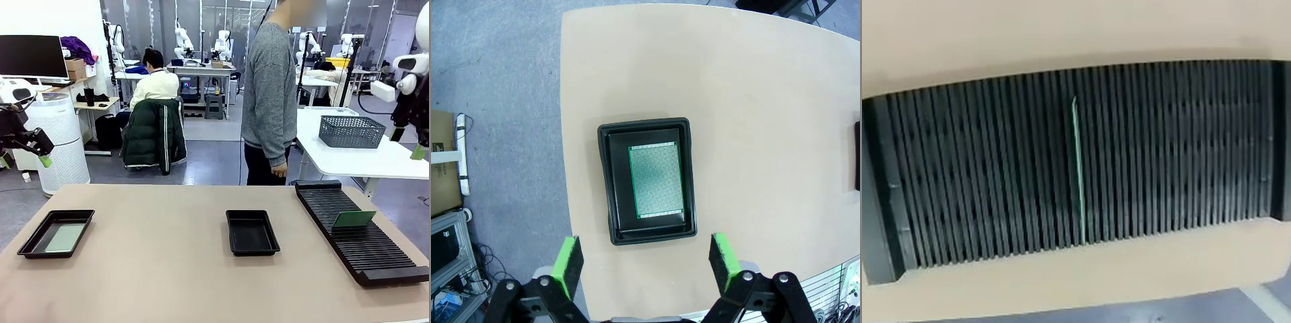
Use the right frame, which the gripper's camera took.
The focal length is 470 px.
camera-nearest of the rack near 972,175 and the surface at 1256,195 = the rack near 972,175
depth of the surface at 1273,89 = 48.5 cm
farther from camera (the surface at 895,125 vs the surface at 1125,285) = the surface at 1125,285
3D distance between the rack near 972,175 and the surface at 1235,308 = 154.8 cm
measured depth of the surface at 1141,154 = 47.1 cm
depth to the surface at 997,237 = 45.3 cm
